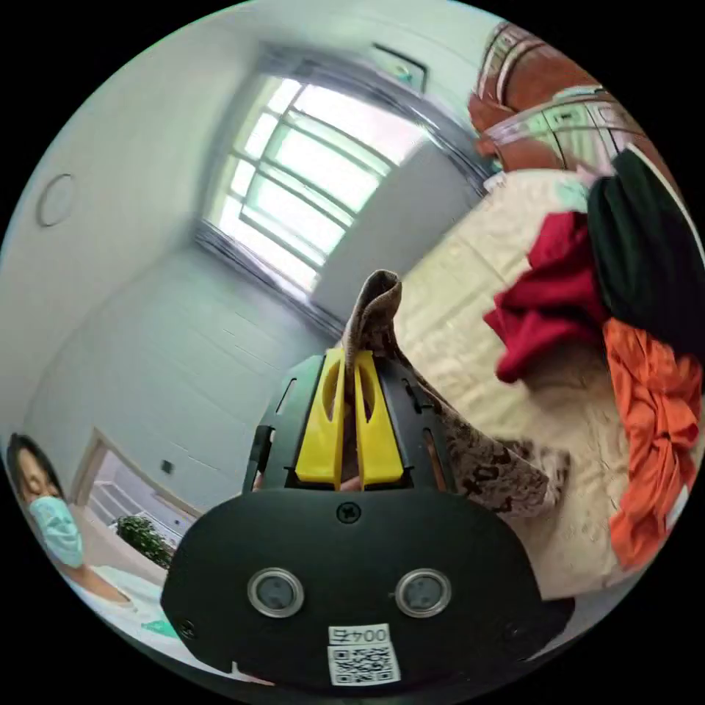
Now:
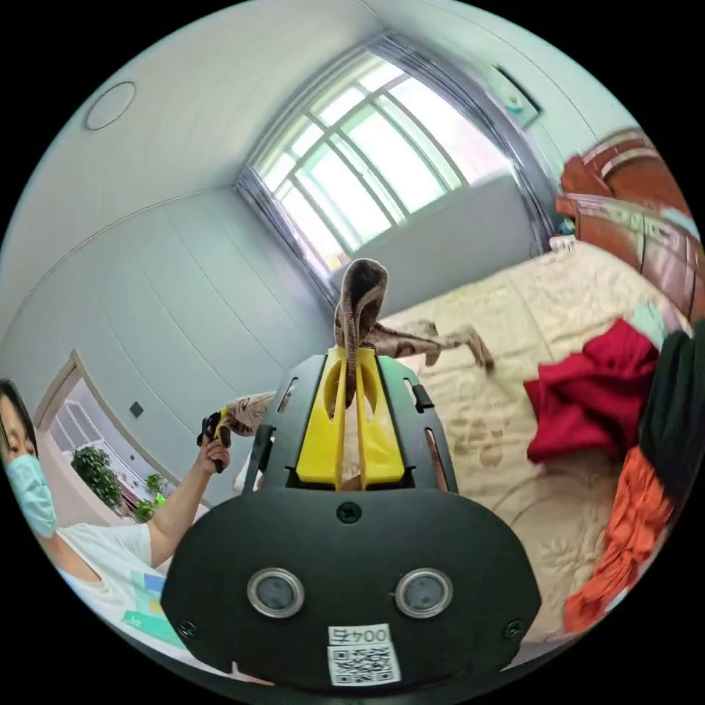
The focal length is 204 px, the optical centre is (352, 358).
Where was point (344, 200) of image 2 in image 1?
[294, 222]
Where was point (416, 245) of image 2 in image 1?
[372, 239]
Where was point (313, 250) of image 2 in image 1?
[285, 277]
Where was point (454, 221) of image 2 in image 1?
[397, 204]
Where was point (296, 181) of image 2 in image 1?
[246, 218]
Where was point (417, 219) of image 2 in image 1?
[365, 216]
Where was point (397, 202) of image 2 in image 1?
[342, 207]
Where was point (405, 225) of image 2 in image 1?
[357, 225]
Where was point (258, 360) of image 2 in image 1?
[264, 393]
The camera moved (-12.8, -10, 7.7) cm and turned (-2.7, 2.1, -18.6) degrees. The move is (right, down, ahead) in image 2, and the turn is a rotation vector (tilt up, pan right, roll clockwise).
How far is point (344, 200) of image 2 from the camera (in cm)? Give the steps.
Same point in image 1: (294, 222)
Lens distortion: too large to triangulate
Estimated depth ≈ 230.7 cm
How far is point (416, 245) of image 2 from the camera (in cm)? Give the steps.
Same point in image 1: (372, 239)
Lens distortion: too large to triangulate
Estimated depth ≈ 218.1 cm
